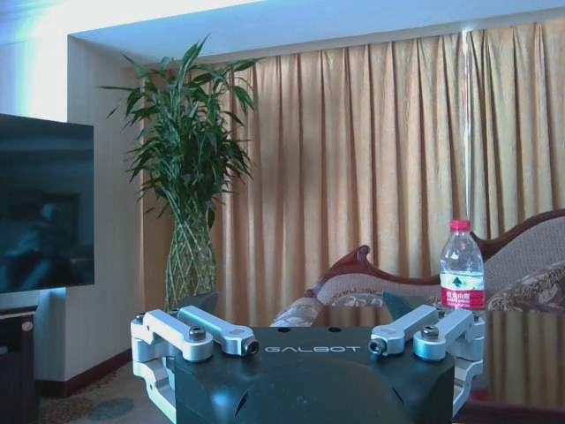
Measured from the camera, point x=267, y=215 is 2.660 metres away.
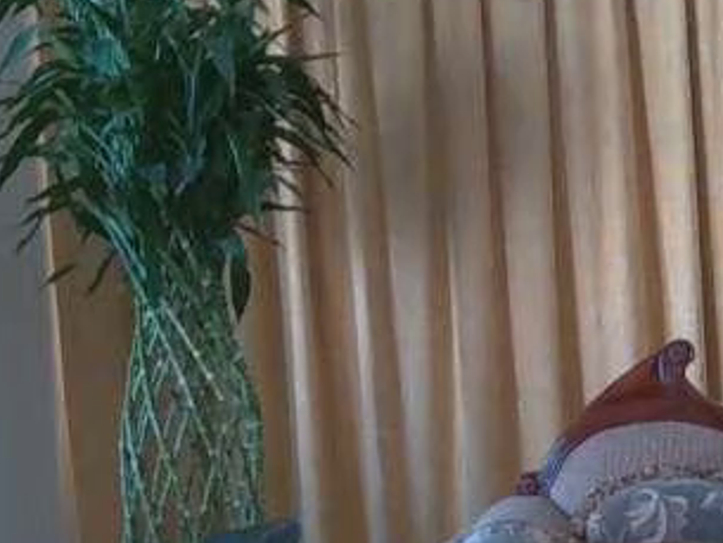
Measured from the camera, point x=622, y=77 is 2.355 metres away.
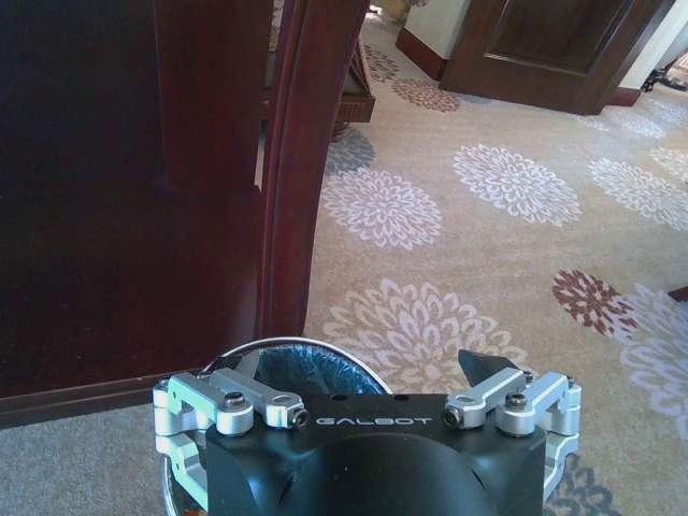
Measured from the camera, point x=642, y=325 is 0.971 metres away.
